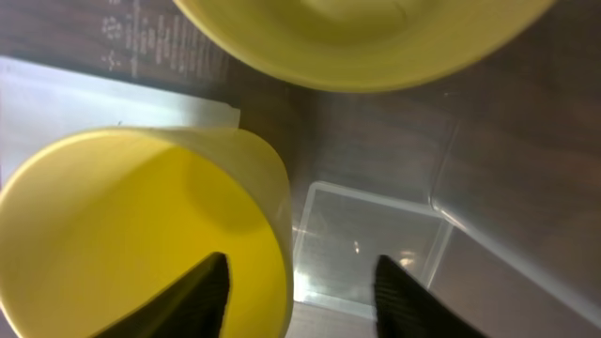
The left/right displacement of the yellow bowl at (x=332, y=45) relative to the tool tip is 1.4cm right.
The left/right displacement of the yellow cup at (x=205, y=201) relative to the tool tip is 4.8cm left.
In the gripper's camera frame, the direction toward the yellow bowl at (x=332, y=45) is up.
In the gripper's forward direction, the gap from the tips to the yellow bowl at (x=332, y=45) measures 6.1cm.
Projected onto the approach axis, the distance from the fingertips to the yellow cup at (x=205, y=201) comes to 6.5cm.
